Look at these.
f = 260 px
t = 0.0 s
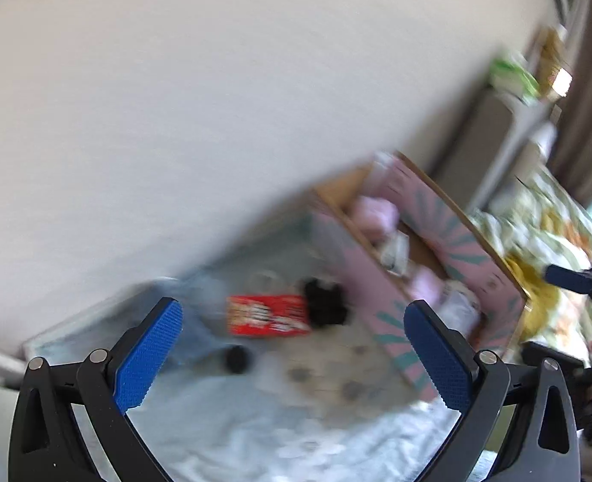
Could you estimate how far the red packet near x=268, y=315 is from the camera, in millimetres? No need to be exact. approx. 311 millimeters
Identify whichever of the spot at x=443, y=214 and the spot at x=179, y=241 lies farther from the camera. the spot at x=443, y=214
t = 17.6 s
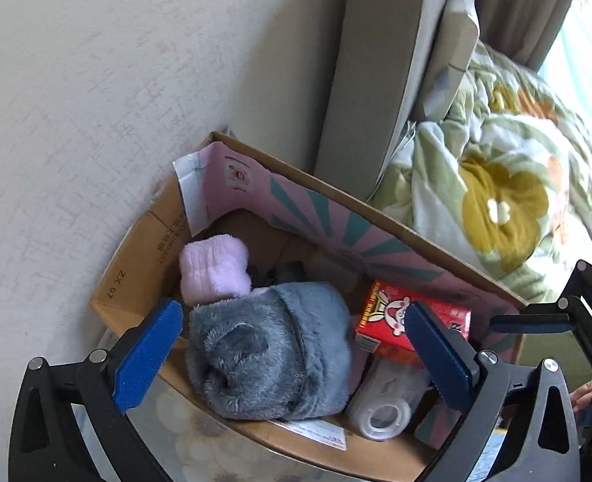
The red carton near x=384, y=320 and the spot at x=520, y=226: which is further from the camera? the spot at x=520, y=226
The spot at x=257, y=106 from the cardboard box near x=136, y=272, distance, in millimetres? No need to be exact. approx. 213 millimeters
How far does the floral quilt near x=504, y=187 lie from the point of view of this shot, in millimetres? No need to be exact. approx. 517 millimeters
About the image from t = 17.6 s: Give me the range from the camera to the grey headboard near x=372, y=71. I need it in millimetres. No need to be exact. approx. 281 millimeters
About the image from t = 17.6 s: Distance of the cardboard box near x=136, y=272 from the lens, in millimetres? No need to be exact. approx. 199 millimeters
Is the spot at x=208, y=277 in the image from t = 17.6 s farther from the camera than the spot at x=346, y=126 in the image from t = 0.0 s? no
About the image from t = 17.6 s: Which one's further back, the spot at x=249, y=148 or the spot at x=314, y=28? the spot at x=314, y=28
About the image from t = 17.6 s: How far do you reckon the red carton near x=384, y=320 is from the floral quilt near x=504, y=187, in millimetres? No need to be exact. approx. 618 millimeters
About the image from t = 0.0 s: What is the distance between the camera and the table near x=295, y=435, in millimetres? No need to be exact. approx. 259 millimeters
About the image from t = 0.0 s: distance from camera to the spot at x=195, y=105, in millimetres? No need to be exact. approx. 165 millimeters
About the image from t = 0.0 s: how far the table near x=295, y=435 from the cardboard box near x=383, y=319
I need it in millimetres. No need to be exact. approx. 185 millimeters
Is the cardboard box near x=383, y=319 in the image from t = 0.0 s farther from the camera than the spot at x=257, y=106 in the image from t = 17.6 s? yes
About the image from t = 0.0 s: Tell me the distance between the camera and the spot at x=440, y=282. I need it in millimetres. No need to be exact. approx. 354 millimeters
